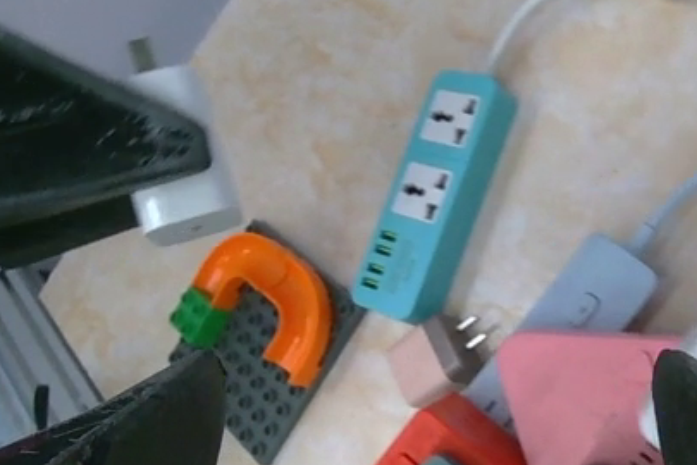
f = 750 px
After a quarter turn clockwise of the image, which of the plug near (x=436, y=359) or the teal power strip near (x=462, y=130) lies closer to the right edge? the teal power strip
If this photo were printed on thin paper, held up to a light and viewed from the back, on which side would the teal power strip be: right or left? left
